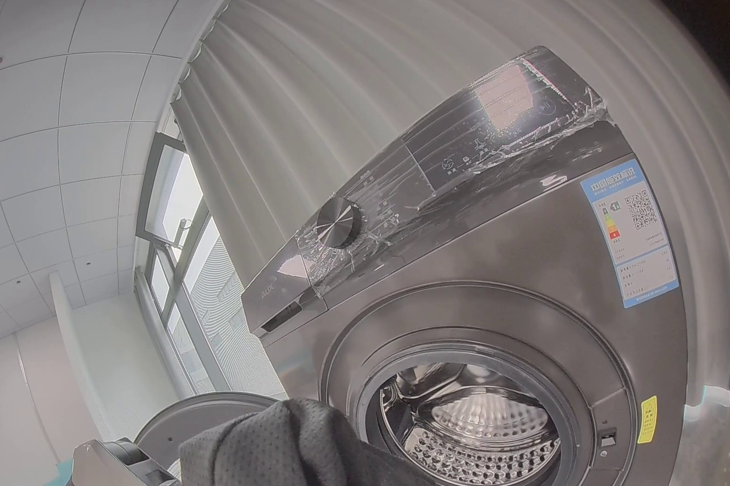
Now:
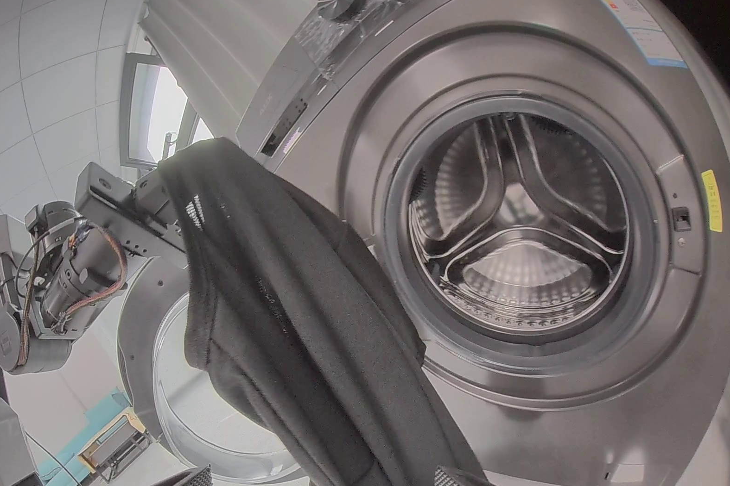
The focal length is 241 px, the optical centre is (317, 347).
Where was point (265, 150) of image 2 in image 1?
[265, 327]
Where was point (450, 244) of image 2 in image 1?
[421, 389]
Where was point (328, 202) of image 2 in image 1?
[312, 387]
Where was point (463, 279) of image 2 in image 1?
[432, 418]
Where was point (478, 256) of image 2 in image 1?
[445, 401]
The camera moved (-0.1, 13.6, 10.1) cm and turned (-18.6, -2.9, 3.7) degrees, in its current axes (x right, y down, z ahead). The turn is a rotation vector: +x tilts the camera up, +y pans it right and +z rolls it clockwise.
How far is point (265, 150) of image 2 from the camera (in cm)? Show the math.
Same point in image 1: (265, 327)
Lens distortion: too large to triangulate
Depth by eye ≈ 30.5 cm
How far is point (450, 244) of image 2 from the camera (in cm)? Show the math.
Same point in image 1: (421, 389)
Lens distortion: too large to triangulate
Depth by eye ≈ 49.3 cm
